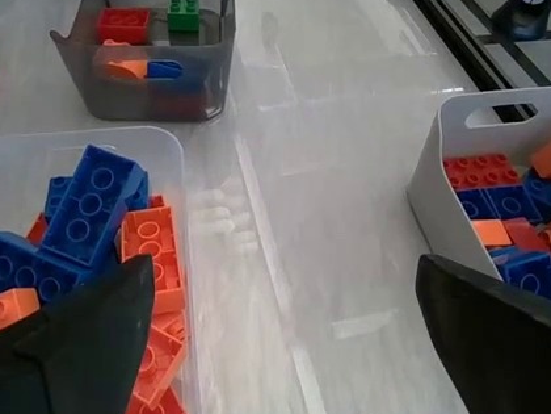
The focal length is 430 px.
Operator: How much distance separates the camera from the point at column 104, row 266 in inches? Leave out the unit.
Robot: 9.3
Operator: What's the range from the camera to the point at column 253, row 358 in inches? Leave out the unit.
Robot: 10.4
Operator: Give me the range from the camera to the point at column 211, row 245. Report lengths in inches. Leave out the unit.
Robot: 12.2
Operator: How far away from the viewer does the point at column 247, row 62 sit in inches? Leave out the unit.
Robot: 17.2
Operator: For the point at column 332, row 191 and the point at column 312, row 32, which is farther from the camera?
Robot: point at column 312, row 32
